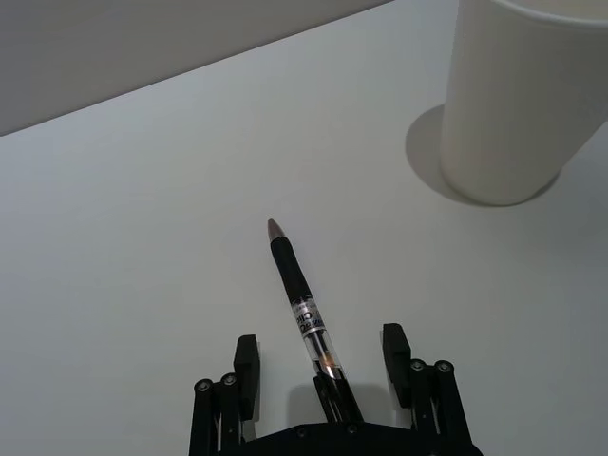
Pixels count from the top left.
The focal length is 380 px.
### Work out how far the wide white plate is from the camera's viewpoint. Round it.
Wide white plate not visible

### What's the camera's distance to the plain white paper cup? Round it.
15 centimeters

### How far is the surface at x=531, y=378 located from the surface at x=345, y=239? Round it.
10 centimeters

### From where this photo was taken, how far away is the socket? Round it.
Socket not found

